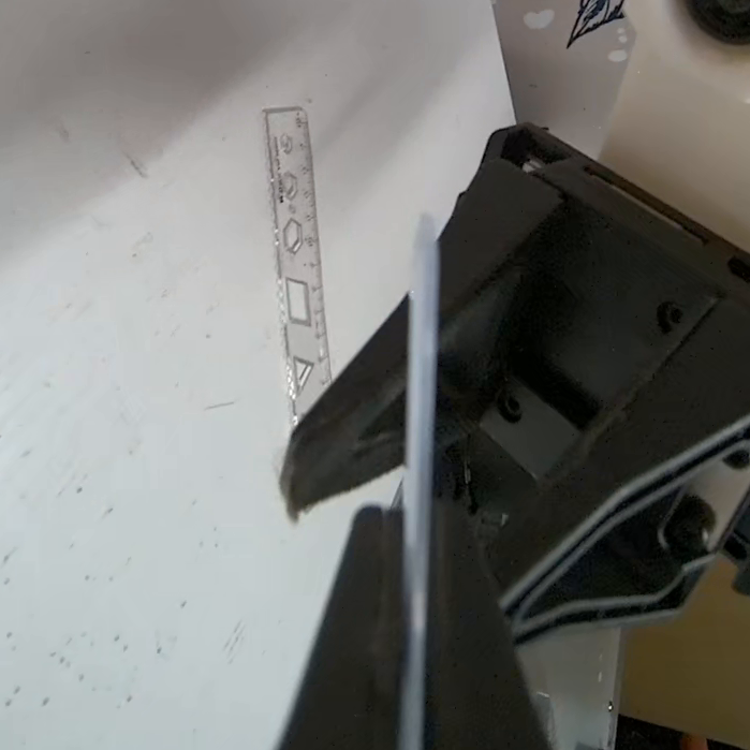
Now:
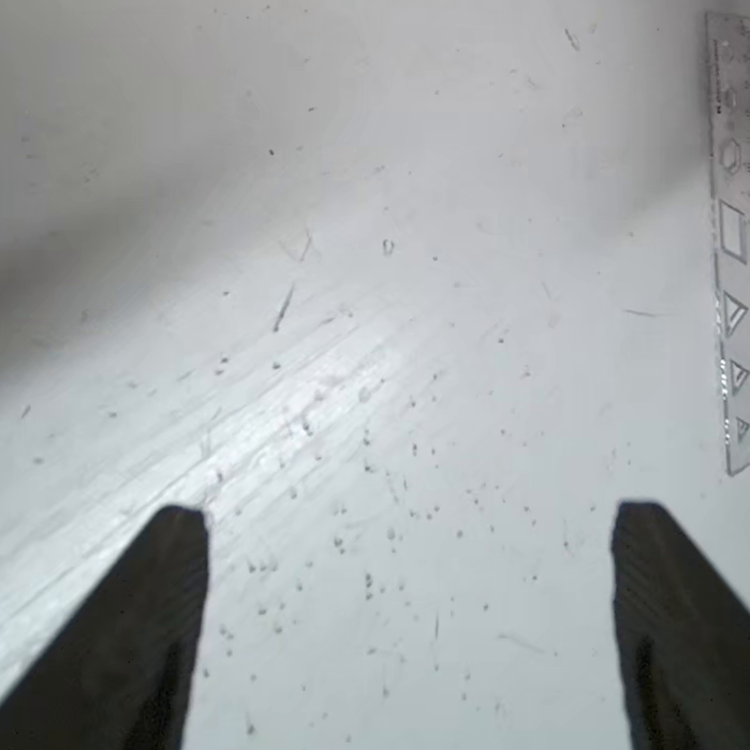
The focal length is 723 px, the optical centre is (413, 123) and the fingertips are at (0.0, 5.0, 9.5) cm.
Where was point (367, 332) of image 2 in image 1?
out of view
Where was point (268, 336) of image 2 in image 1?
out of view
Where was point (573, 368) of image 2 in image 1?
[157, 483]
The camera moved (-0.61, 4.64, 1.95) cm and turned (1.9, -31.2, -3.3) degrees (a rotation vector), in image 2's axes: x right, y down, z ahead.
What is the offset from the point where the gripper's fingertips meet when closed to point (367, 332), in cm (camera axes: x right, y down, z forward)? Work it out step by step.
Same point in image 1: out of view, so can't triangulate
Depth by eye ~ 18.6 cm
Right of the camera ~ -1.2 cm
Down from the camera ~ 5.0 cm
Offset = (right, down, depth) - fingertips = (-1.2, 5.0, 18.6) - (0.0, 5.0, 9.5) = (-1.2, 0.0, 9.1) cm
Between the fingers? no
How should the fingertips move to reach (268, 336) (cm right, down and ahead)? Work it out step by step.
Same point in image 1: out of view, so can't triangulate
Depth by eye ~ 17.1 cm
Right of the camera ~ -3.4 cm
Down from the camera ~ 4.7 cm
Offset = (right, down, depth) - fingertips = (-3.4, 4.7, 17.1) - (0.0, 5.0, 9.5) = (-3.4, -0.3, 7.6) cm
Between the fingers? no
